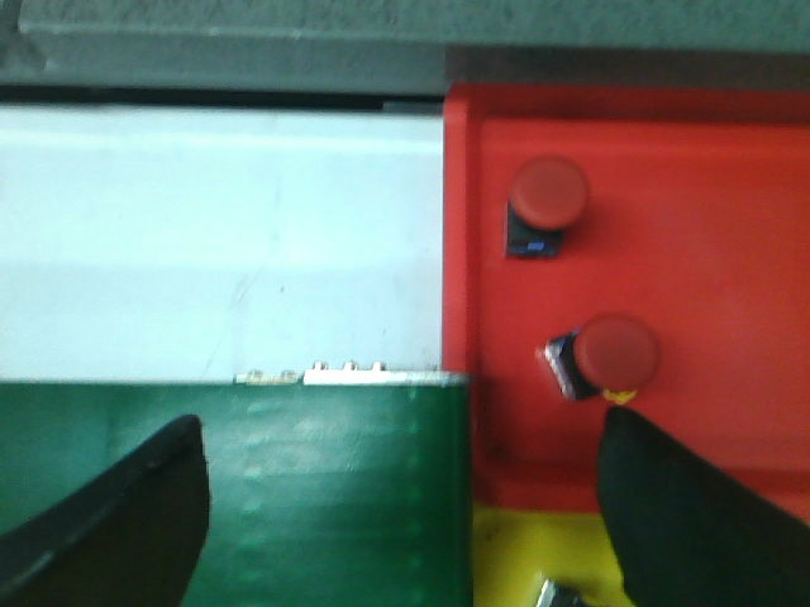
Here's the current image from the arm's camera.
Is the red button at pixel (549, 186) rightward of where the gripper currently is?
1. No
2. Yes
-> 2. Yes
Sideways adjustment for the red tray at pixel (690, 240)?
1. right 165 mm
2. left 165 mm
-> 1. right 165 mm
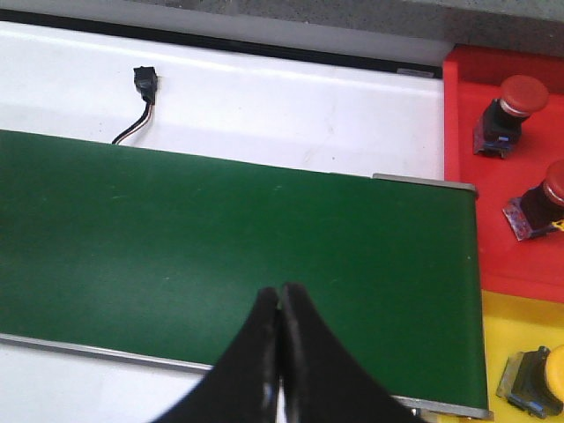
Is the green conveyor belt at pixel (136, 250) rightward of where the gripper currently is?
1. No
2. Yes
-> 1. No
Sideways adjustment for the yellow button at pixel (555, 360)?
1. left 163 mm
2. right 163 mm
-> 2. right 163 mm
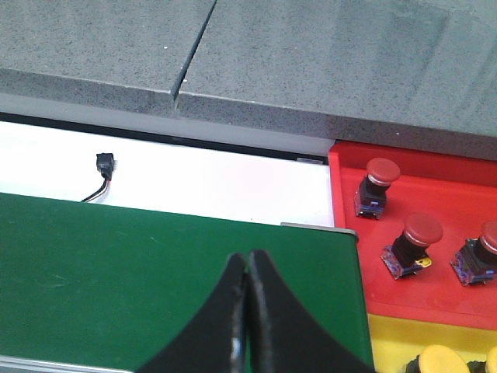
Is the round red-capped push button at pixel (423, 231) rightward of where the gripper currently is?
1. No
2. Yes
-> 2. Yes
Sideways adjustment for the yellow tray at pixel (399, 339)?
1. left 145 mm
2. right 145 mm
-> 2. right 145 mm
